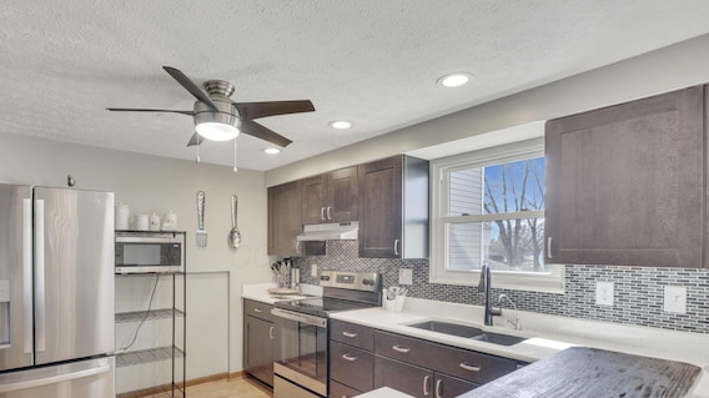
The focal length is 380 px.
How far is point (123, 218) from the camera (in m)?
3.184
